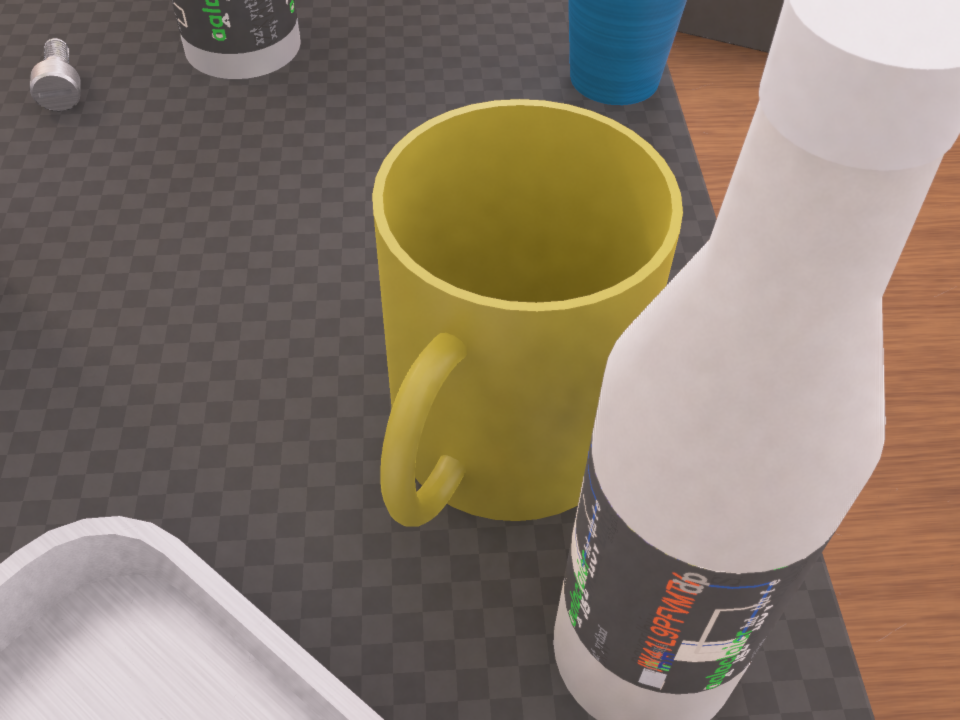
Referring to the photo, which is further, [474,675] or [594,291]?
[594,291]

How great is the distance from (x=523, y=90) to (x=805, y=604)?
29.5 centimetres

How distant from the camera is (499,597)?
325 millimetres

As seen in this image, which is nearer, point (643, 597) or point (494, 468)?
point (643, 597)

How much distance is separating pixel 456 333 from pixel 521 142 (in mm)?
85

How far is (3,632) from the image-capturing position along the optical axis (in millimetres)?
303

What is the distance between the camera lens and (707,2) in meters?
1.874

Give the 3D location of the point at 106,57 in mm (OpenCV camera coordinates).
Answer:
(-198, -160, 510)

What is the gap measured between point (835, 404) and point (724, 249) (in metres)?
0.037

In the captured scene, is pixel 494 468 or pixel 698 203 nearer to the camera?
pixel 494 468

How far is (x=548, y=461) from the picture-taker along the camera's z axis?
12.37 inches

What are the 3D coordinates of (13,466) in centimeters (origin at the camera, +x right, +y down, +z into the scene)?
(-17.1, 3.9, 35.3)

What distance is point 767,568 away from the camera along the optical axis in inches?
8.12

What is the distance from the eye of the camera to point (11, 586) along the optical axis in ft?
0.968

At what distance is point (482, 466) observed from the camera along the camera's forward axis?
1.042 ft

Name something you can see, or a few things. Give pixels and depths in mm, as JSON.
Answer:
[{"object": "mug", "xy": [516, 240], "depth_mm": 356}, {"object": "bolt", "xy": [55, 79], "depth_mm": 466}]

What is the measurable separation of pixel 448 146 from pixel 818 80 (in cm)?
19.0

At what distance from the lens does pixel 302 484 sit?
13.82 inches
